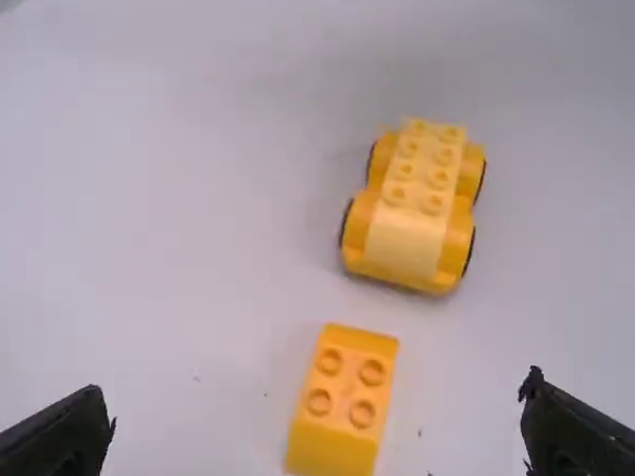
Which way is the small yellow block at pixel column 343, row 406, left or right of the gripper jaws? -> Right
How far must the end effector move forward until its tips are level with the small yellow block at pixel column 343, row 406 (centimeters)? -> 4.2 centimeters
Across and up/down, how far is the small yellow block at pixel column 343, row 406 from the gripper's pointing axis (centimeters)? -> Right: 1.0 centimeters / down: 4.4 centimeters
